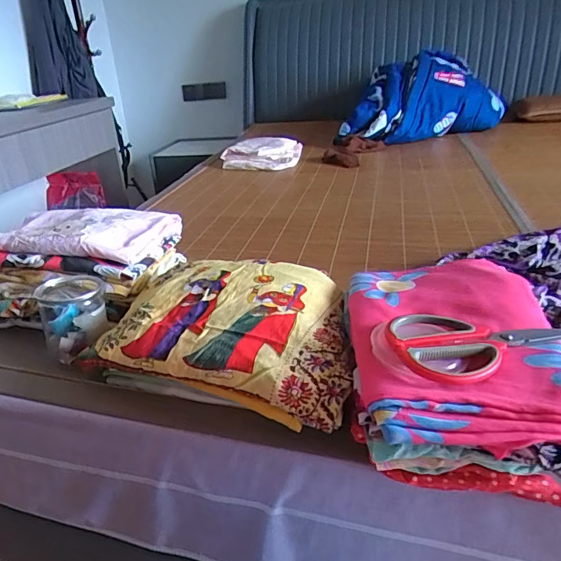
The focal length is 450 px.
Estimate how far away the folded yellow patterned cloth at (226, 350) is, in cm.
54.7
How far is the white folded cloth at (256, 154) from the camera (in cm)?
166.8
